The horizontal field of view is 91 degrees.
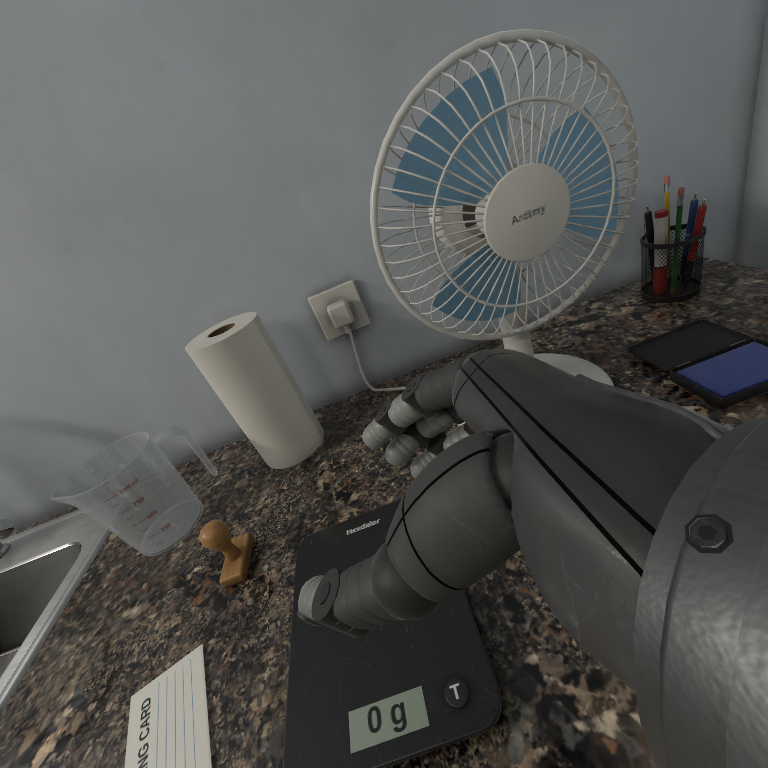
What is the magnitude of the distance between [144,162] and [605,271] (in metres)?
0.770

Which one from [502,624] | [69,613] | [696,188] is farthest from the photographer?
[696,188]

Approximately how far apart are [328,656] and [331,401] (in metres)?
0.463

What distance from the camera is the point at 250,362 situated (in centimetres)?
51.7

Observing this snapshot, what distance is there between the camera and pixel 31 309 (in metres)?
0.580

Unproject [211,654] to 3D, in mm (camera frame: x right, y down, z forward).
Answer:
(-178, 279, 385)

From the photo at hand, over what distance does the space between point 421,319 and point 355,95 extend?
0.356 m

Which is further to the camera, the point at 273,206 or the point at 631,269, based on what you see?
the point at 631,269

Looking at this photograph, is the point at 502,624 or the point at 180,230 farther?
the point at 180,230

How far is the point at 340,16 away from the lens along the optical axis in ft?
1.556

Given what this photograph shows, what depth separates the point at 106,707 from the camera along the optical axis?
0.378 m

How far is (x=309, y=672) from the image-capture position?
0.320 metres

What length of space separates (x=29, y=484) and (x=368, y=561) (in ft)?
3.084

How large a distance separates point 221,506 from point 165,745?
29.0 centimetres

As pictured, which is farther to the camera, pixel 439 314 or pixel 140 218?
pixel 439 314

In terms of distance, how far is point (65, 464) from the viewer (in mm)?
715

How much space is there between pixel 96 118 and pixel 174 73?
0.389ft

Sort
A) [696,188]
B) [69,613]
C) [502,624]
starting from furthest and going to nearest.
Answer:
[696,188] > [69,613] > [502,624]

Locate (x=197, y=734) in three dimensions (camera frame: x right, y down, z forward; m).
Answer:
(-0.163, 0.306, 0.325)

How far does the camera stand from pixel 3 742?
1.267 ft

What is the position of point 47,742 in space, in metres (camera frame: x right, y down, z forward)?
(-0.333, 0.355, 0.370)

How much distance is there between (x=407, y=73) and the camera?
51.2 centimetres

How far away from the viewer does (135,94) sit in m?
0.480
